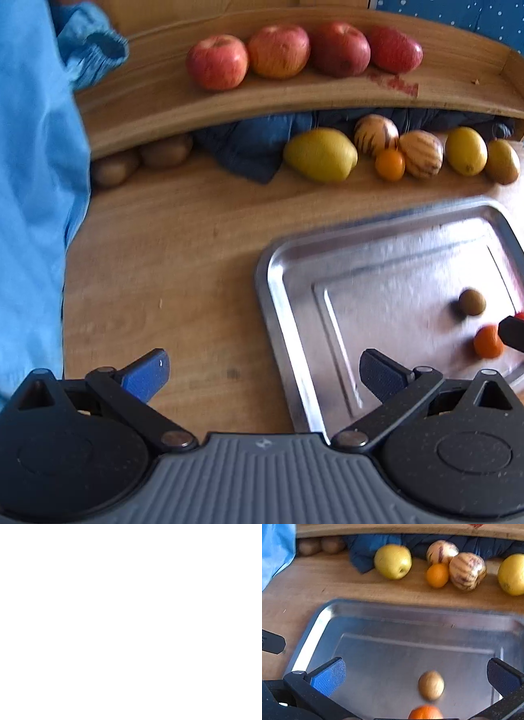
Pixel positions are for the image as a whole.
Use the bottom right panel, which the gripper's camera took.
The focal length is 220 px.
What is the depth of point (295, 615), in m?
0.31
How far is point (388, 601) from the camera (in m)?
0.31
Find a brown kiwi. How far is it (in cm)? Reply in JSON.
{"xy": [431, 685], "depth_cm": 20.0}
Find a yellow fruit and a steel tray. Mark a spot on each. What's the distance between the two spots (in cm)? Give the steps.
Yellow fruit: at (392, 561), depth ≈ 30.5 cm
Steel tray: at (320, 618), depth ≈ 28.6 cm
Difference in the image plane ≈ 12.9 cm
Depth difference = 30.5 − 28.6 = 1.9 cm
Straight-line distance = √(difference in the image plane² + depth difference²) = √(12.9² + 1.9²) = 13.0 cm
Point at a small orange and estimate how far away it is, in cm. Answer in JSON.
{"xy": [424, 712], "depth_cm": 17.7}
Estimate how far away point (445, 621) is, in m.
0.27
